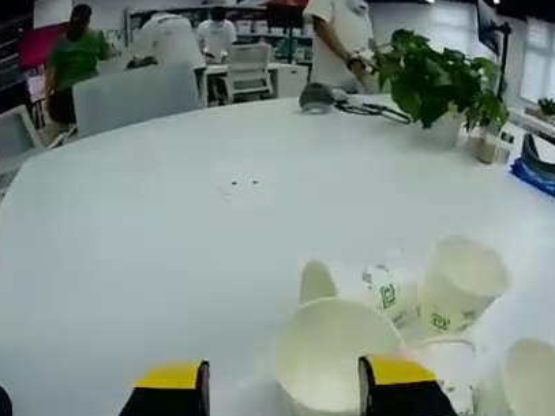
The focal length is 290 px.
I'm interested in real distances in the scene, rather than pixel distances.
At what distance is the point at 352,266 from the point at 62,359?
27.6 cm

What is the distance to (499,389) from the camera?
0.102m

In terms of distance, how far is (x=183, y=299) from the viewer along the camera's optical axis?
26.1 cm

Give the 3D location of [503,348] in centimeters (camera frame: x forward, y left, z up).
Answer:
(19.4, -22.6, -13.5)

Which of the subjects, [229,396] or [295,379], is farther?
[229,396]

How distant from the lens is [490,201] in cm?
44.5

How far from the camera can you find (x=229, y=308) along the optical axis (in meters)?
0.254

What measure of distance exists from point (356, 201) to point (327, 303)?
28.8cm

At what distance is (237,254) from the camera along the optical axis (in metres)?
0.320

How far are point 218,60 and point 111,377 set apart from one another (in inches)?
148.78

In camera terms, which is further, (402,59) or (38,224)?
(402,59)

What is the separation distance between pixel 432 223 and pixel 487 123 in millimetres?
465

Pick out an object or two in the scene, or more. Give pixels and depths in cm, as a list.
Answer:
- potted plant (435, 83): 55.5 cm
- white table (141, 240): 33.6 cm

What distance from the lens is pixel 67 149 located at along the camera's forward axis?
682 millimetres

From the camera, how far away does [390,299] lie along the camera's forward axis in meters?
0.201

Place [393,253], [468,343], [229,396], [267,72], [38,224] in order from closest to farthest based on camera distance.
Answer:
[468,343] < [229,396] < [393,253] < [38,224] < [267,72]

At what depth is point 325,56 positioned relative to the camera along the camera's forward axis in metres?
1.431

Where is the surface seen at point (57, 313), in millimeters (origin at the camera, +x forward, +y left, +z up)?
(227, 236, -107)
